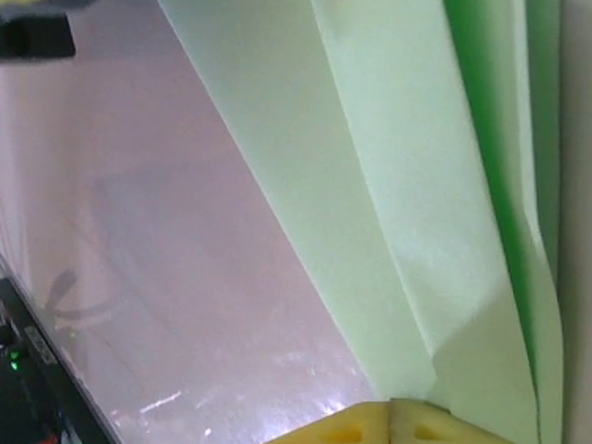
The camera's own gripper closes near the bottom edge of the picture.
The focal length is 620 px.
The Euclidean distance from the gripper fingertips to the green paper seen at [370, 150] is 0.044 m.
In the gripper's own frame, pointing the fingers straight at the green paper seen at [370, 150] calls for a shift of 0.003 m to the left and 0.043 m up.
